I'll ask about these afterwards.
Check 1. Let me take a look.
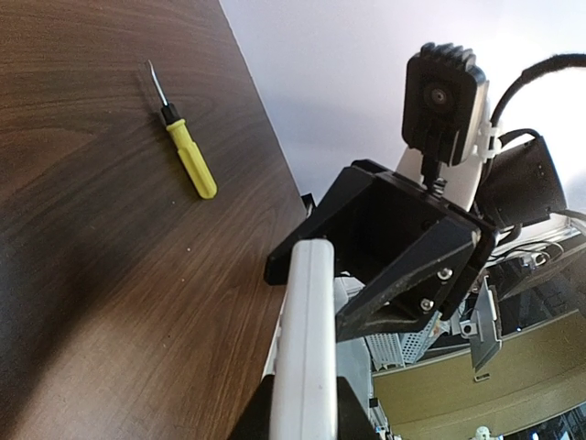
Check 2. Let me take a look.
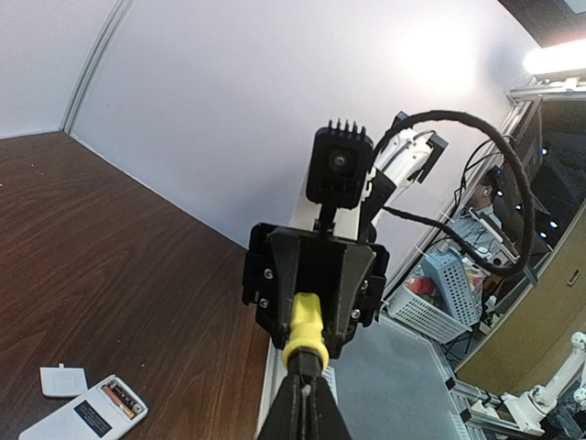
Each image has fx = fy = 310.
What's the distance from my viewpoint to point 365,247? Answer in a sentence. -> The estimated depth of point 365,247 from the camera is 7.9in.
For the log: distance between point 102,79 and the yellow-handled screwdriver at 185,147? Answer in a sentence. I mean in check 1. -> Taking depth into account, point 102,79 and the yellow-handled screwdriver at 185,147 are 4.0in apart.
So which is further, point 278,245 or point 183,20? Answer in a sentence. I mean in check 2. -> Comparing point 278,245 with point 183,20, the object at greater depth is point 183,20.
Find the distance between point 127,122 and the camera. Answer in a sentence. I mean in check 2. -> The camera's distance to point 127,122 comes out to 26.8in.
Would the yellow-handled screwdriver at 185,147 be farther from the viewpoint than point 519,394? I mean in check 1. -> no
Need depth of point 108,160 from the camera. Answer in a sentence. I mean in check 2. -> Seen from the camera, point 108,160 lies at a depth of 27.9in.
